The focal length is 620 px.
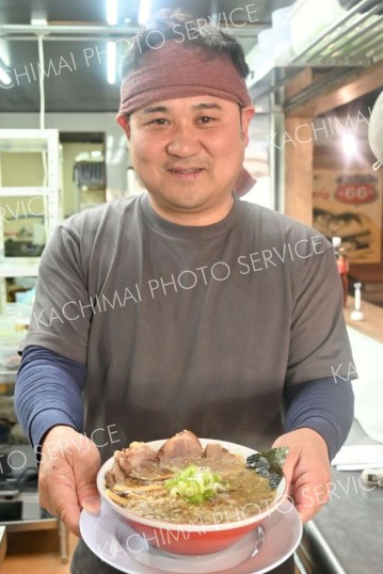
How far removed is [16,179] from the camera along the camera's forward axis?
6659mm

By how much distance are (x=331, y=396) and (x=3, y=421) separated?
241 centimetres

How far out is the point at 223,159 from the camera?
1238 millimetres

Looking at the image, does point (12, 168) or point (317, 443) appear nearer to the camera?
point (317, 443)

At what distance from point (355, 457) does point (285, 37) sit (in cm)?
161

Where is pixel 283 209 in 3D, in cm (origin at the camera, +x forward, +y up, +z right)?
(330, 41, 48)

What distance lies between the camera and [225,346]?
125 centimetres

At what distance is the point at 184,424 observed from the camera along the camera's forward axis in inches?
49.9

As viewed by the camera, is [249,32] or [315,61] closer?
[315,61]

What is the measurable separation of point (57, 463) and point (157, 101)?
694 millimetres

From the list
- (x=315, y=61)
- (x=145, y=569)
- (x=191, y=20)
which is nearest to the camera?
(x=145, y=569)

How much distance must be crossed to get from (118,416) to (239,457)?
317 millimetres

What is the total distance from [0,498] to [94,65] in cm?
270

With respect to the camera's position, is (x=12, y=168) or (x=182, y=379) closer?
(x=182, y=379)

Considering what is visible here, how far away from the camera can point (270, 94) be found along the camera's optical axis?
302 cm

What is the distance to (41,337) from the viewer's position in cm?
120

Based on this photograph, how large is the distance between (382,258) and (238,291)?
4.57 metres

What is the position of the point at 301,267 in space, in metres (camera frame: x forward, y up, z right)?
(1.28, 0.04, 0.23)

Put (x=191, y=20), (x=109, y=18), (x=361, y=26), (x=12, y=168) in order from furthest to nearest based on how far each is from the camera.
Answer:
(x=12, y=168) → (x=109, y=18) → (x=361, y=26) → (x=191, y=20)

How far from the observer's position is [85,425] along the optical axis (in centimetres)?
130

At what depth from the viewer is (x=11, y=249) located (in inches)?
244

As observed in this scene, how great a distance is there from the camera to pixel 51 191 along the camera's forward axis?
275 cm

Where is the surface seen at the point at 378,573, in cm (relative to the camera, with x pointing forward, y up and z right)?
(112, -52, 34)
